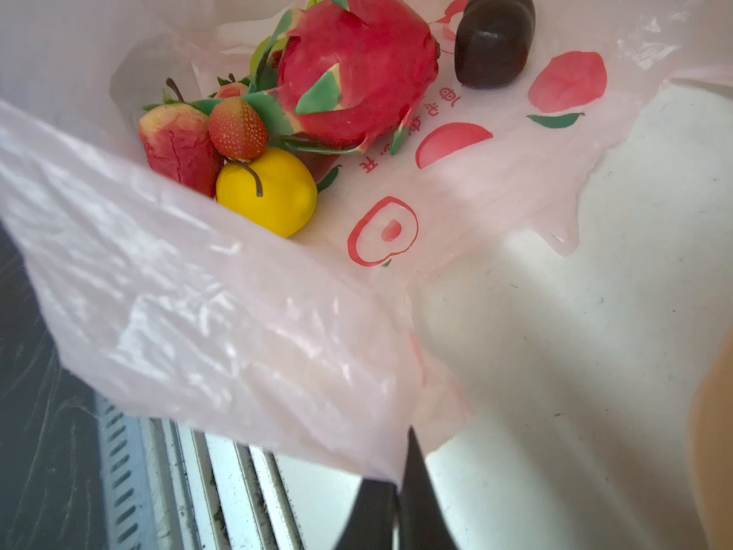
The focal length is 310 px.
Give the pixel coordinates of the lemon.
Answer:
(268, 195)

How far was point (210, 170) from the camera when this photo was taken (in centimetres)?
21.9

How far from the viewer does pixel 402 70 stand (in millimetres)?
205

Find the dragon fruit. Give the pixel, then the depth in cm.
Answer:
(358, 71), 19.3 cm

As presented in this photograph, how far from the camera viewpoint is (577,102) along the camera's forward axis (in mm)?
212

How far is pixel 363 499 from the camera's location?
6.8 cm

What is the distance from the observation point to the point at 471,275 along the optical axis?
20.0 centimetres

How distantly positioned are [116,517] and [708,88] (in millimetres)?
497

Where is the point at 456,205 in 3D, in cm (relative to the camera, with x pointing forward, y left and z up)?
(22.0, -6.7, 4.7)

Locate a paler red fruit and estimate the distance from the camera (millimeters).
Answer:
[177, 142], 205 millimeters

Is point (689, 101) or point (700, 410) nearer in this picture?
point (700, 410)

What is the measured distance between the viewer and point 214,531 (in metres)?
0.22

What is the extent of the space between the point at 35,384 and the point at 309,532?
0.30m

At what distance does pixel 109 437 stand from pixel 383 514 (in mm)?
302

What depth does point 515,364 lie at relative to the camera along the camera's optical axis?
0.576 feet

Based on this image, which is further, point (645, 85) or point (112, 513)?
point (112, 513)

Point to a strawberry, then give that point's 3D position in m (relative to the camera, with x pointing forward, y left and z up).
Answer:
(237, 129), at (0.200, 0.081, 0.086)

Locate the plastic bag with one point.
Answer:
[230,310]

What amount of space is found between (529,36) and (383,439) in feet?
0.86

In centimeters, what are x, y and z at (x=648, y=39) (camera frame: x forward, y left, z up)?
(20.8, -20.8, 16.2)

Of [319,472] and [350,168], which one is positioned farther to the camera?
[350,168]

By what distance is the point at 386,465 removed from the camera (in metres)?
0.08
